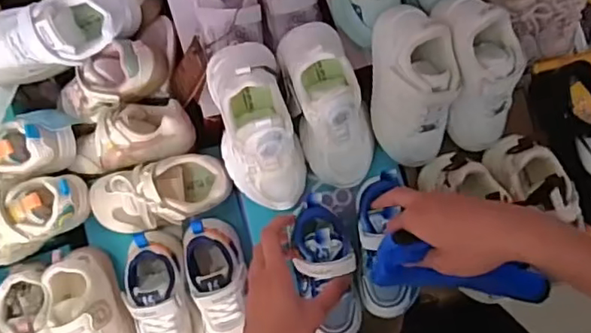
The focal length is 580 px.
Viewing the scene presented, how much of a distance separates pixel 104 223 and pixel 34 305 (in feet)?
0.403

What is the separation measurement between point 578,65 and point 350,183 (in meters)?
0.298

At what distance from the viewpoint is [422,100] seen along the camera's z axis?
617 millimetres

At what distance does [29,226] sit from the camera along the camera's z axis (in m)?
0.671

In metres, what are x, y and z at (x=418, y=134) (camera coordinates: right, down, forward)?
(0.139, -0.036, 0.657)

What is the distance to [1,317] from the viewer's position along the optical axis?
687 mm

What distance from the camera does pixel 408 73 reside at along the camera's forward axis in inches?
23.80

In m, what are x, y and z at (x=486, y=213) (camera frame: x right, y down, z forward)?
(0.157, 0.039, 0.476)

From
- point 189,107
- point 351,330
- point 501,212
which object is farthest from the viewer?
point 189,107

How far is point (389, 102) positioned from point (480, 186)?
0.144 metres

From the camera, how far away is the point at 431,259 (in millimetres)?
521

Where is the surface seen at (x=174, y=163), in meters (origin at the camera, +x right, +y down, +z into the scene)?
(-0.143, -0.003, 0.684)

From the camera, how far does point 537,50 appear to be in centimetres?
75.9

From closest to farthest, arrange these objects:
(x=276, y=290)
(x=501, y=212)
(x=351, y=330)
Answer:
1. (x=501, y=212)
2. (x=276, y=290)
3. (x=351, y=330)

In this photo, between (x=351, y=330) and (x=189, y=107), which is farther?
(x=189, y=107)

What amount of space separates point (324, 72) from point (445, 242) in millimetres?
255

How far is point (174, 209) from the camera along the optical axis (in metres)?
0.683

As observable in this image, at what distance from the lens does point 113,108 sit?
0.712m

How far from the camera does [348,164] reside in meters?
0.663

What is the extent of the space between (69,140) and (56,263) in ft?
0.483

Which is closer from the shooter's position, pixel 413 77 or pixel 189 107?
pixel 413 77

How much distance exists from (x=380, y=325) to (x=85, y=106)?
0.899 meters
